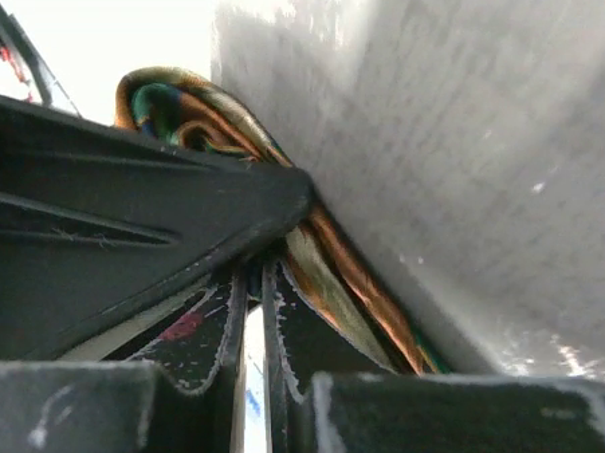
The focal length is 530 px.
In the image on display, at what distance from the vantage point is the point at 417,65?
0.269 ft

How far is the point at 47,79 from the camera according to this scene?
401mm

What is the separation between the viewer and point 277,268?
13.0 cm

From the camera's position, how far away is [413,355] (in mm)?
125

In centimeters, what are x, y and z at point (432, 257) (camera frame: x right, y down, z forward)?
(2.6, 0.6, 10.7)

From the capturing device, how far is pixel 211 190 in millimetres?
122

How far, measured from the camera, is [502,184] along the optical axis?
0.268 ft

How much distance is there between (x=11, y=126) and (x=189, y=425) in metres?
0.100

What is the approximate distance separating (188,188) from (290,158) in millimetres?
28

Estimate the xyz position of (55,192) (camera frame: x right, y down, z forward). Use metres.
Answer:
(-0.056, -0.008, 0.116)

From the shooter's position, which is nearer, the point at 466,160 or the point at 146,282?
the point at 466,160

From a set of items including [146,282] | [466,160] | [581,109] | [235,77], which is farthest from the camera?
[235,77]

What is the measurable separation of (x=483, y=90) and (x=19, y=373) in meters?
0.067

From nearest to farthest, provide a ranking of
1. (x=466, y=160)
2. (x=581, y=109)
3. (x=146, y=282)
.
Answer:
1. (x=581, y=109)
2. (x=466, y=160)
3. (x=146, y=282)

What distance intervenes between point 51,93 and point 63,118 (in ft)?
1.118

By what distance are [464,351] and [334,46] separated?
0.070 m

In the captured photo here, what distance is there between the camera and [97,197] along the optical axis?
0.383ft

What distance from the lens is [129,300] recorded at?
0.105 meters

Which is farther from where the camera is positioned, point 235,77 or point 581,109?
point 235,77

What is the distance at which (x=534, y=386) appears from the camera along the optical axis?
36 millimetres

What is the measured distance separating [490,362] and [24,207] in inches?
3.98

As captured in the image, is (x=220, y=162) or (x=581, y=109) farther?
(x=220, y=162)

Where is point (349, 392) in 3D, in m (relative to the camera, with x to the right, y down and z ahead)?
(0.003, 0.011, 0.035)
